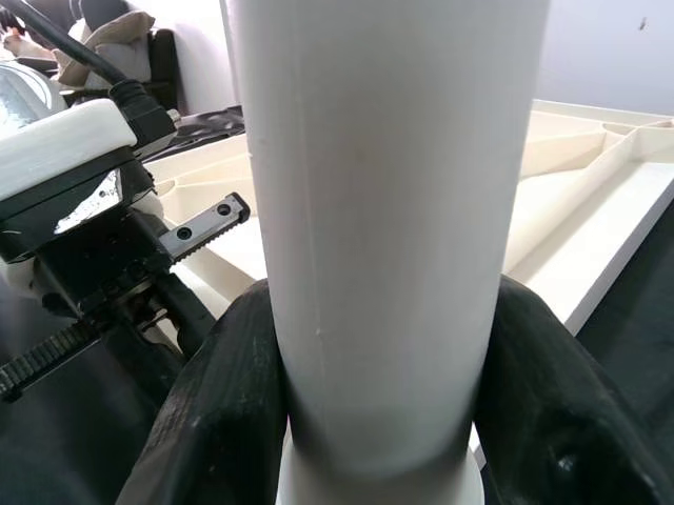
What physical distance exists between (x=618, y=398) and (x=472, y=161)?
0.037m

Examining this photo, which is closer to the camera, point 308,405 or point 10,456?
point 308,405

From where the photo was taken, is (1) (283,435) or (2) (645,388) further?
(2) (645,388)

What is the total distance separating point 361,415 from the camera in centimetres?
6.2

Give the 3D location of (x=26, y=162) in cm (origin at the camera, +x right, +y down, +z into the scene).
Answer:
(-8.4, -2.3, 11.4)

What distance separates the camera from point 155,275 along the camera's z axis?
0.151 m

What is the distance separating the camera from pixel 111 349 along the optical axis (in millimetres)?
146

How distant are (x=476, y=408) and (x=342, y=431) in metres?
0.023

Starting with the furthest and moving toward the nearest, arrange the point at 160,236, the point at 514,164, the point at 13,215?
the point at 160,236 > the point at 13,215 > the point at 514,164

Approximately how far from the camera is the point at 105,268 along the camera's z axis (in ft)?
0.460

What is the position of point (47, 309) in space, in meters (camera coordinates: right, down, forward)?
(-0.102, 0.023, 0.150)

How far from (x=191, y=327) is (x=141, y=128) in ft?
0.236

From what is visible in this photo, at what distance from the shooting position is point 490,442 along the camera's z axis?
66 mm

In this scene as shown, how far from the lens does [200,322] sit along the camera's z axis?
0.511 feet

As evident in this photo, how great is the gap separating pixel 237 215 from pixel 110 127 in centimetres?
6.0

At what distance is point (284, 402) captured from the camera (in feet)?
0.224

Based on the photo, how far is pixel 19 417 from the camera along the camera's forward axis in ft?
0.651

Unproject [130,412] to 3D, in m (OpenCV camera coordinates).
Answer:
(-0.096, 0.078, 0.196)

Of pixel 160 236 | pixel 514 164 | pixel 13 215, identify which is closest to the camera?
pixel 514 164

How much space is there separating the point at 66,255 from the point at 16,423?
4.66 inches

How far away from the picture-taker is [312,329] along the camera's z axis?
59 millimetres

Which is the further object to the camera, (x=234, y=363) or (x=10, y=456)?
(x=10, y=456)
